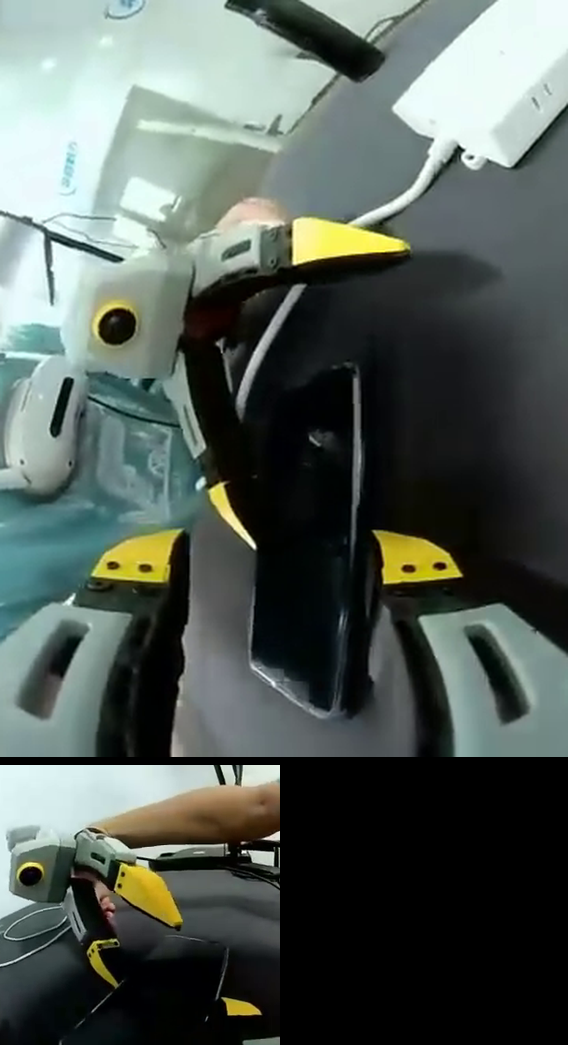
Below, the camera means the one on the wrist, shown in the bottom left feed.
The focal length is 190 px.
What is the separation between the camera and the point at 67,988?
14.7 centimetres

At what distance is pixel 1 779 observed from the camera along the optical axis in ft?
1.23

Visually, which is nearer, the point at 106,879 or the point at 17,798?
the point at 106,879

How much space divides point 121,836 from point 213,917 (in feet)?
0.54

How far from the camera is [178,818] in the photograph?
0.681ft

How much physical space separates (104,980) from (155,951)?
0.209 ft

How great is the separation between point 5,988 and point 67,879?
0.443 feet

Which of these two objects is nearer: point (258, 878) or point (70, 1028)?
point (70, 1028)

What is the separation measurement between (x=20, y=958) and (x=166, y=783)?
194.0 centimetres

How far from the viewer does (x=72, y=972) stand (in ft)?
0.56

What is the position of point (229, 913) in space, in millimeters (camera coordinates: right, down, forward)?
(136, 10, 258)

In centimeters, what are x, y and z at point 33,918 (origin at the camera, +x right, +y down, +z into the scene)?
(-24.0, 2.8, 37.1)

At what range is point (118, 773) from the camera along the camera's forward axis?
0.92 metres

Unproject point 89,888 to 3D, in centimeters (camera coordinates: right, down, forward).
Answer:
(-5.1, -1.7, 18.4)

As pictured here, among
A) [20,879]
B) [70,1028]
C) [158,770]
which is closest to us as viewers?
[70,1028]

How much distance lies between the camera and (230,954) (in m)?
0.17

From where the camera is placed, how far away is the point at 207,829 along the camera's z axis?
213 millimetres

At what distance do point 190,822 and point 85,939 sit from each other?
0.18m

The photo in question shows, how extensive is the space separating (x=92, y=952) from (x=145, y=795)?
1.34 metres

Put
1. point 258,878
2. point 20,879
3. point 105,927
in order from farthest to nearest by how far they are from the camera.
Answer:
point 258,878 > point 105,927 > point 20,879

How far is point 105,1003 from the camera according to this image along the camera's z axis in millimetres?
127

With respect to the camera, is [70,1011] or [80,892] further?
[80,892]

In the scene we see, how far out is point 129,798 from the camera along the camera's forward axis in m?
1.01
